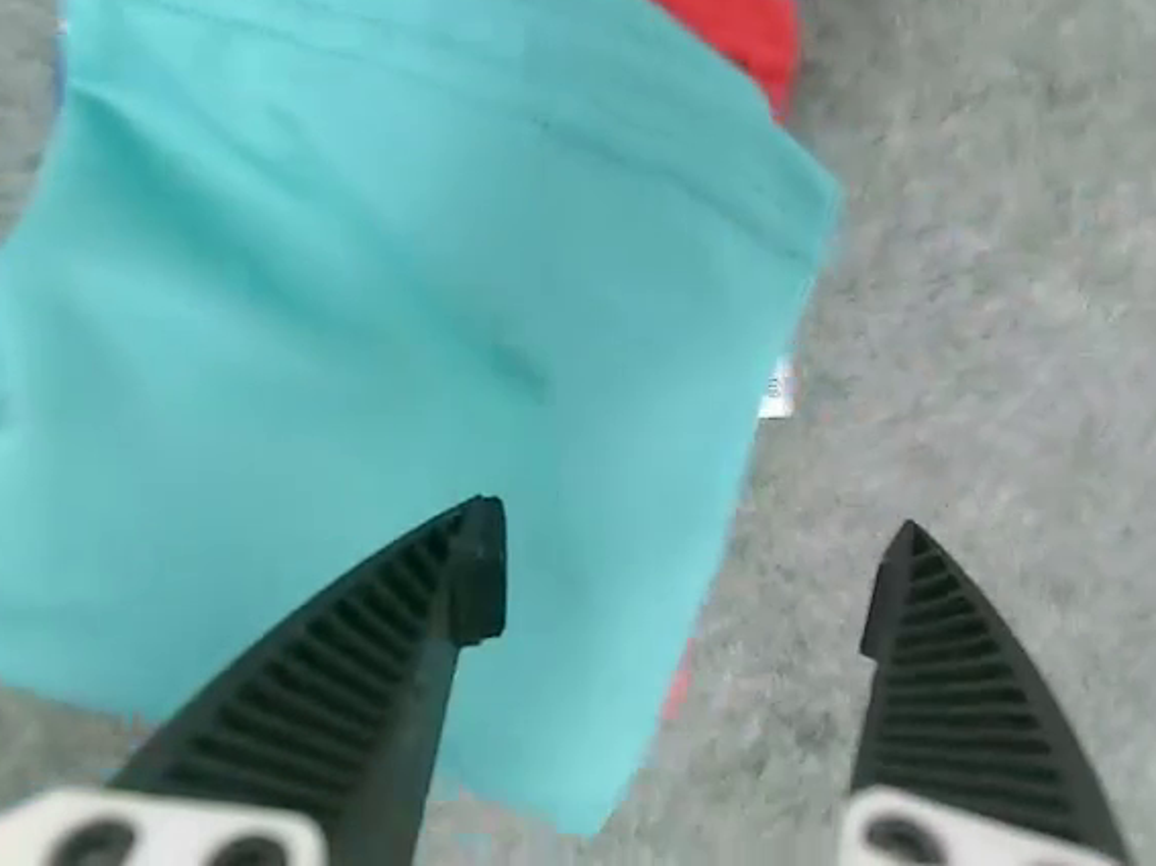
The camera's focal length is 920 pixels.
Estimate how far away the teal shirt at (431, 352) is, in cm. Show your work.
Physical span ≈ 15.4 cm
Opposite edges: (5, 241), (751, 436)
Span in the image = √((751 - 5)² + (436 - 241)²) = 771 px
Depth = focal length · physical span / span in the image = 920 · 15.4 / 771 = 18.4 cm
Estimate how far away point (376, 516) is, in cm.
19.6
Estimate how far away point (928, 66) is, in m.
0.240
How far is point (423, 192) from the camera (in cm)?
18.2
